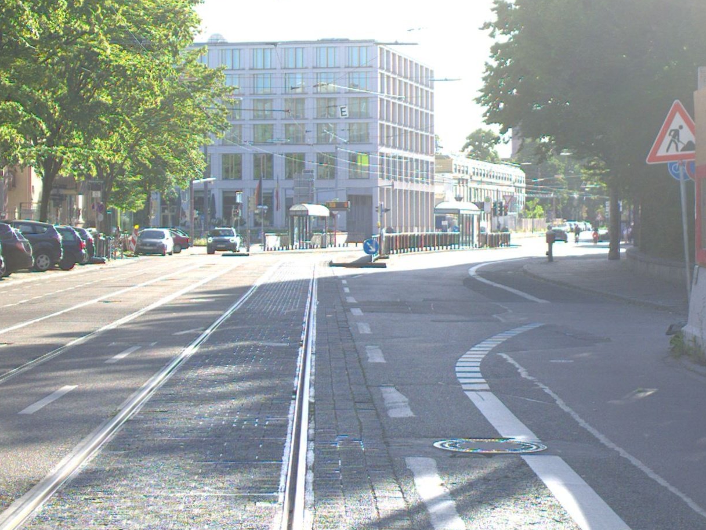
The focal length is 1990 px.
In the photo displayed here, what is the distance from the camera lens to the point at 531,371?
1942 centimetres

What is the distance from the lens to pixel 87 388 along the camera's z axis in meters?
17.6

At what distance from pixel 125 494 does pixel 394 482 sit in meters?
1.53

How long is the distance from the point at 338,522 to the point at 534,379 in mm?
8745

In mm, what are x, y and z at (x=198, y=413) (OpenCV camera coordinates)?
(-1199, 1147, 15456)

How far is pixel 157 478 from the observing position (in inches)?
456

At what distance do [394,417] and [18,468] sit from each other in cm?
383

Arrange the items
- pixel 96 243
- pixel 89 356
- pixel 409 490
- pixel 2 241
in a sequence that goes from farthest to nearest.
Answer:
pixel 96 243, pixel 2 241, pixel 89 356, pixel 409 490

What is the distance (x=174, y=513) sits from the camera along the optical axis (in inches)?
399

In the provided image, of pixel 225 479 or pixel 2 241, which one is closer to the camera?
pixel 225 479

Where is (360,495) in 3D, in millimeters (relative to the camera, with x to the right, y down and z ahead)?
(42, 1257, 10917)

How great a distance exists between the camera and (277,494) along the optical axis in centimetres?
1088

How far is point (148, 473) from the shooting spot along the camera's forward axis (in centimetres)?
1182

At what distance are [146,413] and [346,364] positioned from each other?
15.4 feet

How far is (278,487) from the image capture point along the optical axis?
1117 cm

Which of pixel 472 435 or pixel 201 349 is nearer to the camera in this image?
pixel 472 435

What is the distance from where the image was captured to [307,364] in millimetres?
19990

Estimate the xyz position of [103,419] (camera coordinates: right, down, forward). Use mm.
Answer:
(-1889, 1164, 15054)

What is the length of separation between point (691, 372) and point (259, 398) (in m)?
4.97

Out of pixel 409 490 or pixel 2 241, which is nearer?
pixel 409 490

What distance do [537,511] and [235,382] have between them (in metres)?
8.03

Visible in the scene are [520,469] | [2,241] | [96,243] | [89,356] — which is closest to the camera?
[520,469]

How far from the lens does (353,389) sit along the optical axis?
17.5 m
